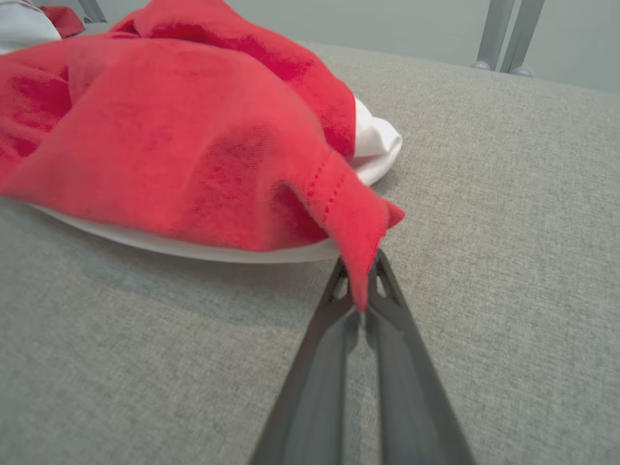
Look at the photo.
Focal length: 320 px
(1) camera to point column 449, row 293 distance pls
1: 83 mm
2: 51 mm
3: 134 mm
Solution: 3
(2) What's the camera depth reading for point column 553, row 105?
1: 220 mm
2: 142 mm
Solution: 1
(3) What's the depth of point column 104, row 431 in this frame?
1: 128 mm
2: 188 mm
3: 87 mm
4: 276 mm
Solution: 1
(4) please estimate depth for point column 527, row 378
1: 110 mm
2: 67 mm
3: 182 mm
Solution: 1
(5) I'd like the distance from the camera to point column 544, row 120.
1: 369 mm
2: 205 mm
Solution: 2
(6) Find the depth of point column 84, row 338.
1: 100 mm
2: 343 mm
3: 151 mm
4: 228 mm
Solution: 3
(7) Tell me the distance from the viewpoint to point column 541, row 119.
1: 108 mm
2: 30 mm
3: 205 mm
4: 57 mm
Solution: 3
